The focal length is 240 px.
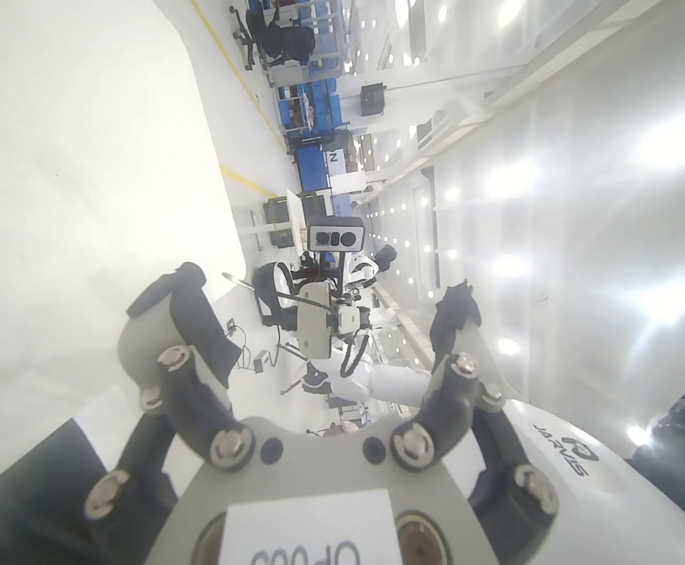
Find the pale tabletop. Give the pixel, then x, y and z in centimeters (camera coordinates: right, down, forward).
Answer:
(80, 159), at (-29.1, -14.1, 27.8)

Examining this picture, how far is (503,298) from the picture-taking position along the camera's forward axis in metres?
5.668

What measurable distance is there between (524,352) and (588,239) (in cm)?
257.4

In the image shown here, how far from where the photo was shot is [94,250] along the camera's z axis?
279mm

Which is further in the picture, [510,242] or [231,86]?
[510,242]

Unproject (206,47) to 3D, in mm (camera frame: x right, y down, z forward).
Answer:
(-1185, -2245, 2296)

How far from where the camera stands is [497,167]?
18.870 feet

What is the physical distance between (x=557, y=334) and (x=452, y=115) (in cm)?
580.3

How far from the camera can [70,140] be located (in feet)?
0.886

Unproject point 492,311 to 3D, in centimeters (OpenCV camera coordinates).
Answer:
(405.1, 77.1, 594.1)

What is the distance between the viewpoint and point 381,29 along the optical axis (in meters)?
5.889

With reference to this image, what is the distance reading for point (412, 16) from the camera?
585.9 cm

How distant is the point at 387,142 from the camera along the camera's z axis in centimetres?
783.2

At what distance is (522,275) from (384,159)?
5495 mm

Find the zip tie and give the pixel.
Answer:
(238, 278)

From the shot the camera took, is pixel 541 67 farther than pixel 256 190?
Yes

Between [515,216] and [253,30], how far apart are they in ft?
19.679

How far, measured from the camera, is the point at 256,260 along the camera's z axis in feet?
9.140

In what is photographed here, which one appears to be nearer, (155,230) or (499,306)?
(155,230)
